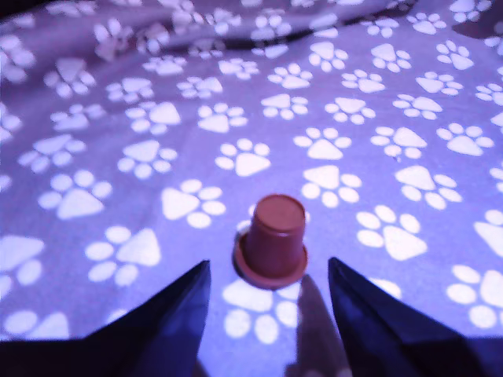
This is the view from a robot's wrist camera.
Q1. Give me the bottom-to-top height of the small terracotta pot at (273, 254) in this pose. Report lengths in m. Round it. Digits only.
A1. 0.03

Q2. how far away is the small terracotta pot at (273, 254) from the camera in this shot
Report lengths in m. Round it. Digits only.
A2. 0.13

